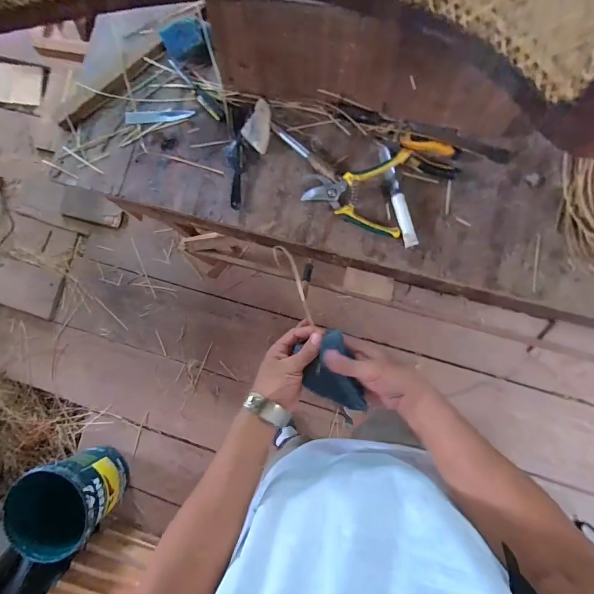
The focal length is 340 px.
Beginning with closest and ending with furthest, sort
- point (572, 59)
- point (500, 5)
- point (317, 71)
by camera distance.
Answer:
point (572, 59) < point (500, 5) < point (317, 71)

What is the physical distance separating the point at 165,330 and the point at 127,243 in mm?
405

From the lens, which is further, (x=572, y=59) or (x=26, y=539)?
(x=26, y=539)

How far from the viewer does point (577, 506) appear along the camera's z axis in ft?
3.925

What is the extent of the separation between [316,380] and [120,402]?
1.204 metres

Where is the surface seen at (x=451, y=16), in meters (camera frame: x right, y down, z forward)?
(0.190, -0.352, 0.470)

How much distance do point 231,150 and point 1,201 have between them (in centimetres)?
146.4

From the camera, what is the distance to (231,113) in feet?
2.205

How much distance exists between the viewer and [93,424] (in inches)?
51.80

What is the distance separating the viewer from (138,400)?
1316 millimetres

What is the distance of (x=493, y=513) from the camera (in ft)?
1.140

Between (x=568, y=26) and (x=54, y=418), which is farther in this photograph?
(x=54, y=418)

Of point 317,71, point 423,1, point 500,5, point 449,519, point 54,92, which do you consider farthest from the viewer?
point 54,92

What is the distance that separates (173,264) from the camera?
1.335 metres

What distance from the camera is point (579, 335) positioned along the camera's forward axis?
3.955 ft

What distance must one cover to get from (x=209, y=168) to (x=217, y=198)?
0.062 m

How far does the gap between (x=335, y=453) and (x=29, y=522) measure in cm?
116.2

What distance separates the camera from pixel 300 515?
0.330 meters

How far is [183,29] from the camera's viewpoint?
664mm

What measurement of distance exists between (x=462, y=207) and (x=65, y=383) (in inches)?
60.70

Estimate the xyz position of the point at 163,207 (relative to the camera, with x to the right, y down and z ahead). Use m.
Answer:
(-0.271, -0.175, 0.664)

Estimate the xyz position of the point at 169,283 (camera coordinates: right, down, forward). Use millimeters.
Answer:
(-530, -48, 1334)
